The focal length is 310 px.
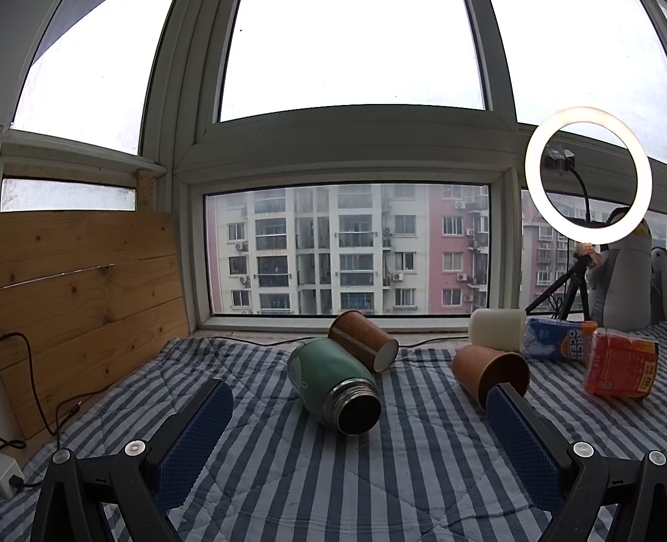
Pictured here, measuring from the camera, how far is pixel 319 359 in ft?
1.05

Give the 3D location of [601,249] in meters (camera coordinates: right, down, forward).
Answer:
(0.614, -0.063, 0.515)

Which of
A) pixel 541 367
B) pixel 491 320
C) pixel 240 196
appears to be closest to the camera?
pixel 541 367

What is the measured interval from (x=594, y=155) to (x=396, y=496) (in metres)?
0.73

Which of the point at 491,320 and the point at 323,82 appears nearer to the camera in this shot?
the point at 491,320

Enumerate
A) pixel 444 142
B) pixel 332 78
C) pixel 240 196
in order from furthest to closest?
pixel 240 196 > pixel 332 78 > pixel 444 142

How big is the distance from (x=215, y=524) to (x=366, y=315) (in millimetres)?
548

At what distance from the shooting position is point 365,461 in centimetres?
23.7

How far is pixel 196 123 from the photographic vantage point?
1.973 ft

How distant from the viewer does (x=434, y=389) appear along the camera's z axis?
35.0 centimetres

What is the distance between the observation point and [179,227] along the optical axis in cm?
62.6

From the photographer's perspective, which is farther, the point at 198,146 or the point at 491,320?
the point at 198,146

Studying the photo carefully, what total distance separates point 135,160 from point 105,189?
3.27 inches

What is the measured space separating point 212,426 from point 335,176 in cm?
57.3

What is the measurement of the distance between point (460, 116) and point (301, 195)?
0.37 m

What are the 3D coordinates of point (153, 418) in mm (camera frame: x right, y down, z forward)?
(-215, 166, 287)

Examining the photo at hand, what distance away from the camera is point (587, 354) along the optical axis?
1.110 ft

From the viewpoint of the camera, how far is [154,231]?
21.61 inches

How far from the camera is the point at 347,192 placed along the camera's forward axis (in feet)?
2.10

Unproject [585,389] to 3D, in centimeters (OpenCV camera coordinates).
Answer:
(31.3, 14.5, 26.8)

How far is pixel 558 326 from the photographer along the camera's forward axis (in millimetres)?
378

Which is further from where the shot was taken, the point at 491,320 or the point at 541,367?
the point at 491,320

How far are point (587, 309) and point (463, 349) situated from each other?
40.2 centimetres
